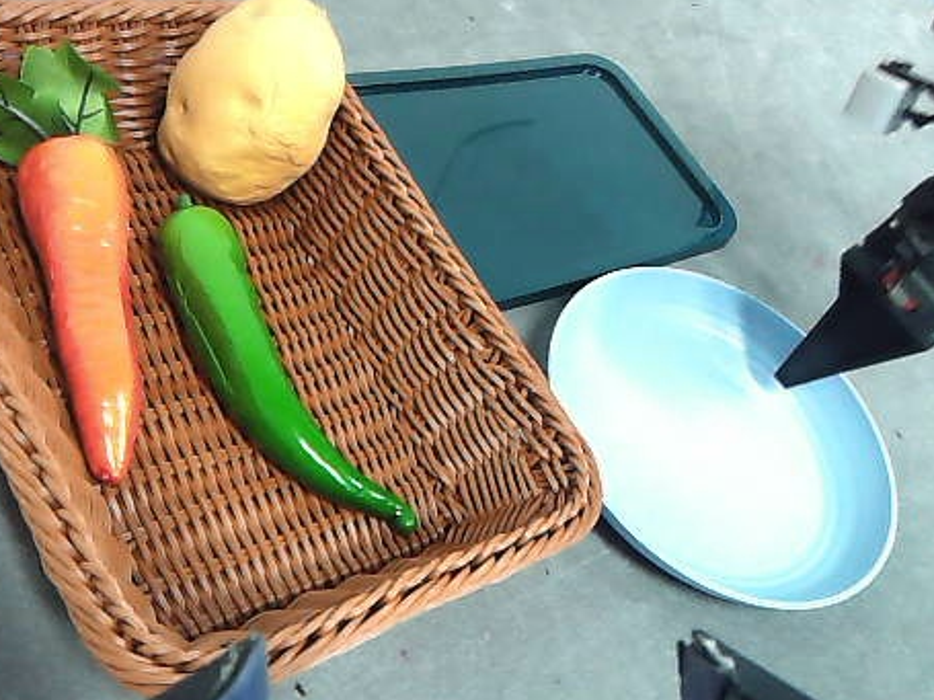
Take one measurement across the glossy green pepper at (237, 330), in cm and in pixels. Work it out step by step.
Actual span ~ 13.5 cm
Endpoints: (167, 220), (349, 506)
Apparent span = sqrt((349 - 167)**2 + (506 - 220)**2) = 339 px
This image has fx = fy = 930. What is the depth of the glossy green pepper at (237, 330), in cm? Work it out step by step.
Distance = focal length * actual span / apparent span = 930 * 13.5 / 339 = 37.0 cm
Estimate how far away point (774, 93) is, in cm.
70.5
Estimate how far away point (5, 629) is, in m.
0.309
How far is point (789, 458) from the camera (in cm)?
50.0
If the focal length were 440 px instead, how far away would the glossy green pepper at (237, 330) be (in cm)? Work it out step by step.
Distance = focal length * actual span / apparent span = 440 * 13.5 / 339 = 17.5 cm
